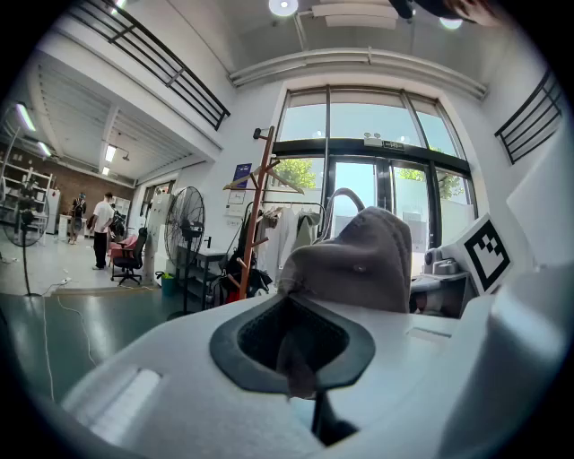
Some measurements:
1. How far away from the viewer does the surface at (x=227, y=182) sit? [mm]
1988
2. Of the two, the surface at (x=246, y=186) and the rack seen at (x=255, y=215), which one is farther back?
surface at (x=246, y=186)
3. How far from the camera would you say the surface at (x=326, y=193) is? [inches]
69.5
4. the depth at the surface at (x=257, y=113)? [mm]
2053
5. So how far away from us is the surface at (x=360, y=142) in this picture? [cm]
164.5
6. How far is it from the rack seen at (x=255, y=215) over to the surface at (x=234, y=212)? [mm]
1372
